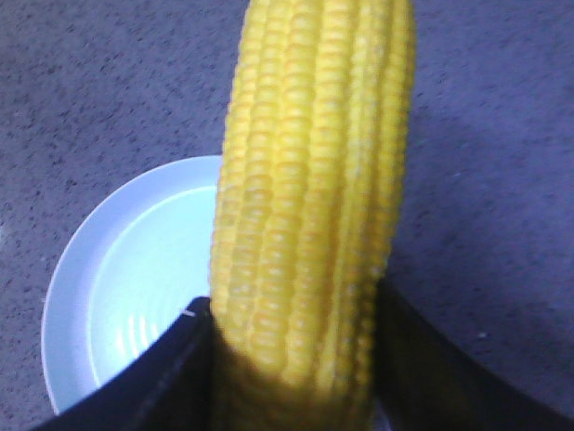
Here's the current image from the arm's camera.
What's the distance to the surface at [221, 115] from the camera position in cm? 30.2 cm
Work out which of the corn at pixel [314, 195] and the surface at [196, 58] is closer to the camera. the corn at pixel [314, 195]
